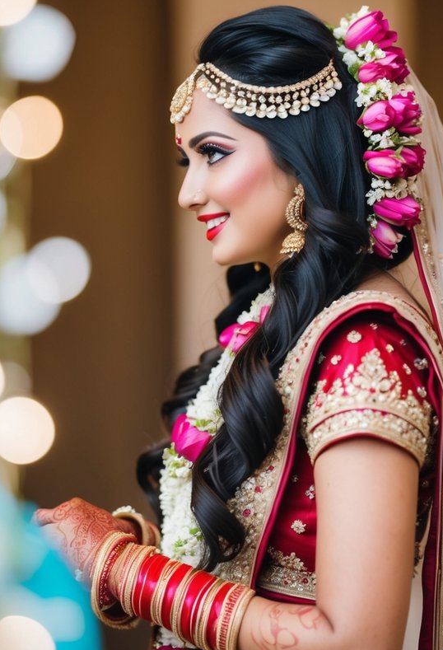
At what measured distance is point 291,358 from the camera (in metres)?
1.15

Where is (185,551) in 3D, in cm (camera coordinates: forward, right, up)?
(125, -5, -33)

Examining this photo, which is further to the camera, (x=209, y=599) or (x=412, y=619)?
(x=412, y=619)

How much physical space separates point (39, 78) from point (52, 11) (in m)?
0.23

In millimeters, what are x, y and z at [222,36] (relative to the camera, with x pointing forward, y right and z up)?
(1275, 2, 433)

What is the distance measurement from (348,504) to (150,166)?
2.21m

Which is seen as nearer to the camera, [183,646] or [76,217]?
[183,646]

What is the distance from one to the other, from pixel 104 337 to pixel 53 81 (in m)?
0.90

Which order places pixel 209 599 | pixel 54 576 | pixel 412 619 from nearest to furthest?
pixel 209 599 < pixel 412 619 < pixel 54 576

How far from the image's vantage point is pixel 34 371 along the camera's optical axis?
2.98m

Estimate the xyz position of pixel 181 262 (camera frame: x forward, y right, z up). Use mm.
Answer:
(2917, -136, 214)

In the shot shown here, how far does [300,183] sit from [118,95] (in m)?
1.91

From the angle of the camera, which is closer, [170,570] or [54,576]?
[170,570]

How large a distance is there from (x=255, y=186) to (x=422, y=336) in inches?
12.7

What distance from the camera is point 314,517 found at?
1.13 m

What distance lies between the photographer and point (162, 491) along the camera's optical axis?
4.48 ft

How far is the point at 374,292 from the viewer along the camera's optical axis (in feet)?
3.68

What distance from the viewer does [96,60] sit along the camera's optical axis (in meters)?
2.95

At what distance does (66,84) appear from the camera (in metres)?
2.93

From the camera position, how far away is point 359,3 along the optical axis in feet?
9.66

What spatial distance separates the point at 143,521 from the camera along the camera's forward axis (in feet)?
4.86

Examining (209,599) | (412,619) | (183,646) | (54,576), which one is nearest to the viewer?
(209,599)

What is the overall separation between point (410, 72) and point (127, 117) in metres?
1.81
